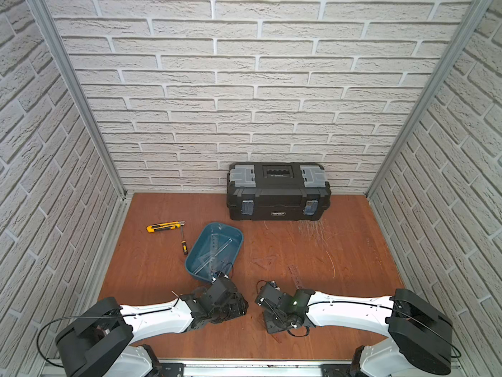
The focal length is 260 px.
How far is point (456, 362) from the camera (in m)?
0.79
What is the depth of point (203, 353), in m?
0.81
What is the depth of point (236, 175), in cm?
106.4
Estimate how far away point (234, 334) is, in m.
0.84
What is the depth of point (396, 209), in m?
1.07
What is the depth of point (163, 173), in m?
1.19
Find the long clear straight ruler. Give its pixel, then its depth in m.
(227, 243), 1.051 m
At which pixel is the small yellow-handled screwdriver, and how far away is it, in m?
(183, 242), 1.050 m
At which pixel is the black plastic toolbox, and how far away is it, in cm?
(258, 191), 100.1 cm
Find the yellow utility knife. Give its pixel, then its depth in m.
(158, 227), 1.089 m
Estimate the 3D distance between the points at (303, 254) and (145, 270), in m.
0.61
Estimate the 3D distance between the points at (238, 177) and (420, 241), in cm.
70.8
